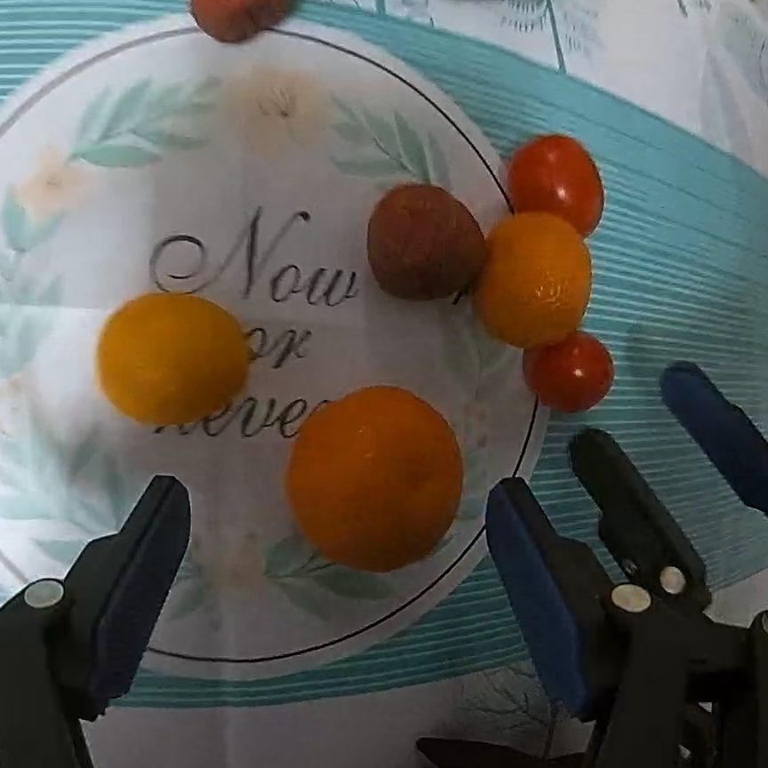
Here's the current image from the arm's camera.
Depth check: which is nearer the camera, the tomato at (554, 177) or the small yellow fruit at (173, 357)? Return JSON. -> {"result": "small yellow fruit"}
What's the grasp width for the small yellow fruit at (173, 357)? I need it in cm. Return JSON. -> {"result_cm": 3.5}
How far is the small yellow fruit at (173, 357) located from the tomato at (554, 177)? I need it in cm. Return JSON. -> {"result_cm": 12.1}
